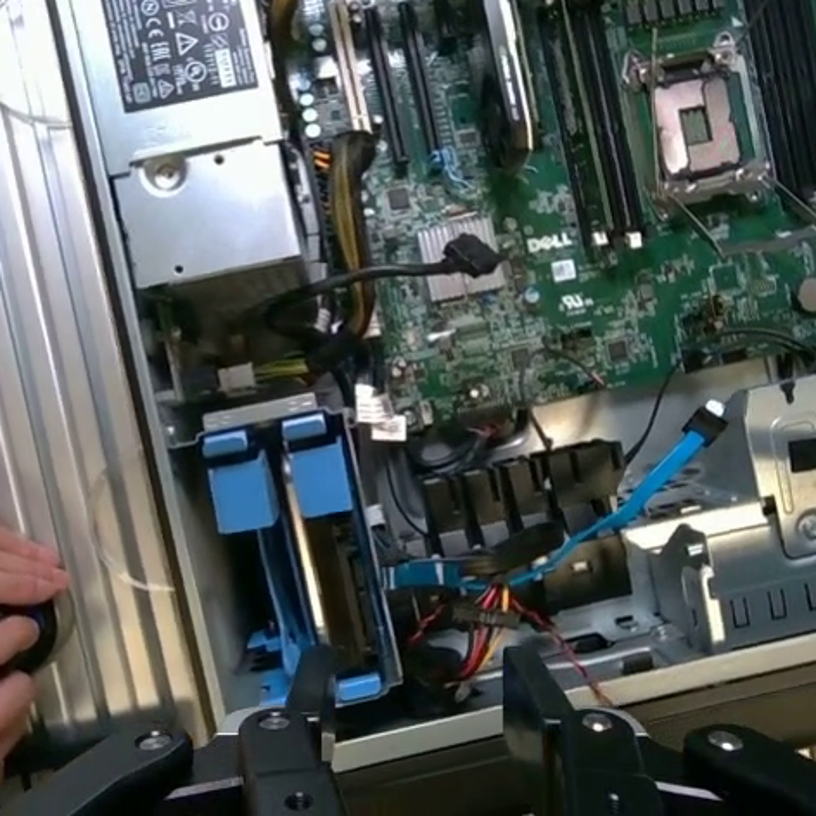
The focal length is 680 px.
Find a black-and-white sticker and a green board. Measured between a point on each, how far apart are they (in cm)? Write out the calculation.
Black-and-white sticker: pixel (170, 49), depth ≈ 25.0 cm
Green board: pixel (593, 279), depth ≈ 40.8 cm
Gap in the image plane ≈ 21.6 cm
Depth gap = 40.8 - 25.0 = 15.8 cm
Total distance = sqrt(gap in the image plane^2 + depth gap^2) = sqrt(21.6^2 + 15.8^2) = 26.8 cm
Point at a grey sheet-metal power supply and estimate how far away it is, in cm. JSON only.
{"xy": [206, 211], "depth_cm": 25.4}
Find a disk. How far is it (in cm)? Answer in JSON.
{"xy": [317, 583], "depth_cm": 27.3}
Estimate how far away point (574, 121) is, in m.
0.385
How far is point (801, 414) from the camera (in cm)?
32.9
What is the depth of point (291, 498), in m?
0.275
